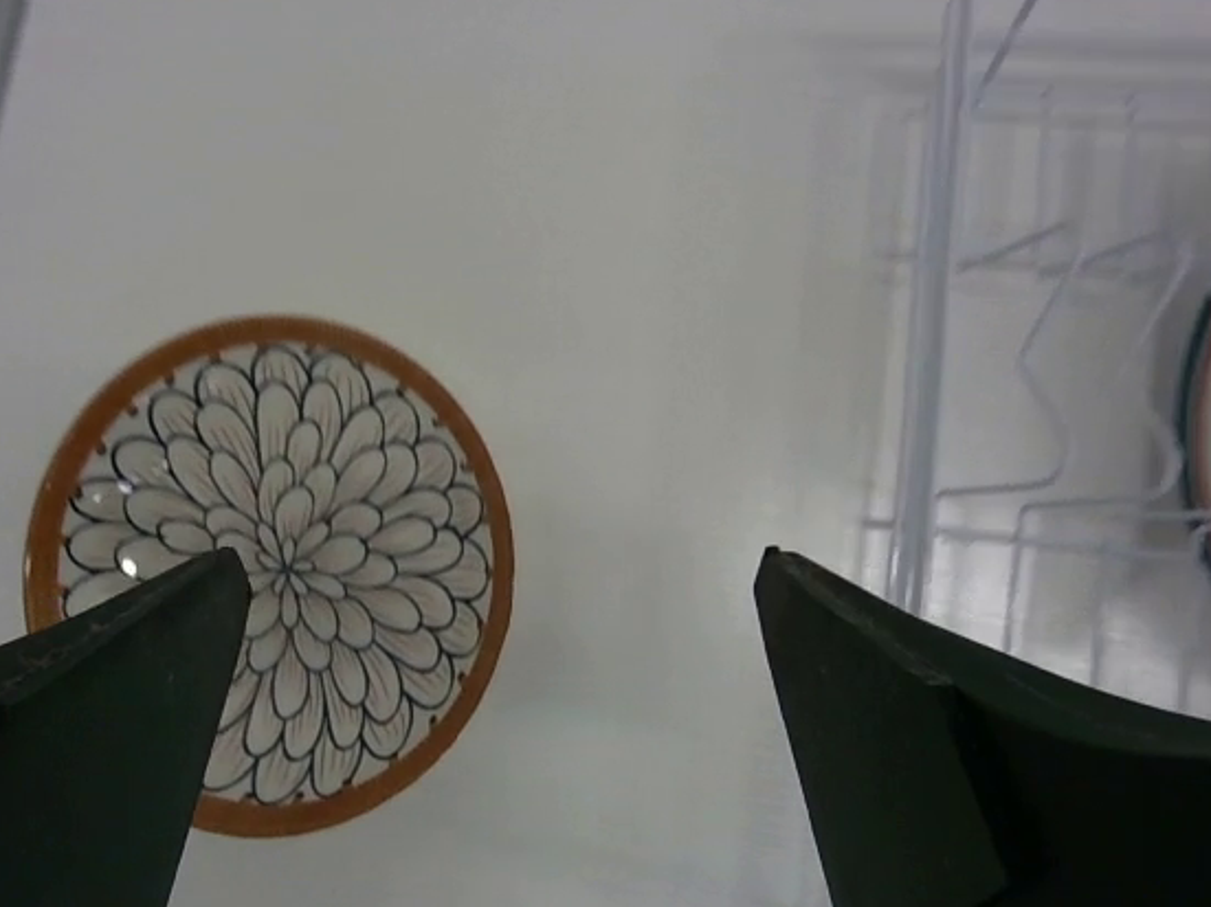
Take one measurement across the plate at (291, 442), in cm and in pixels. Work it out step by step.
True size ≈ 20.1 cm
Opposite edges: (122, 371), (443, 752)
Size in the image = √((443 − 122)² + (752 − 371)²) = 498 px
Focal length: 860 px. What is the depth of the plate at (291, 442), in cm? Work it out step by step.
Distance from the camera = focal length × true size ÷ size in the image = 860 × 20.1 ÷ 498 = 34.7 cm
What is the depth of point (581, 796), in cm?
34.5
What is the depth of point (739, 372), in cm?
35.3
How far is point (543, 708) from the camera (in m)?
0.350
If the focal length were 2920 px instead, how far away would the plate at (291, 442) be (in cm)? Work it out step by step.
Distance from the camera = focal length × true size ÷ size in the image = 2920 × 20.1 ÷ 498 = 117.9 cm
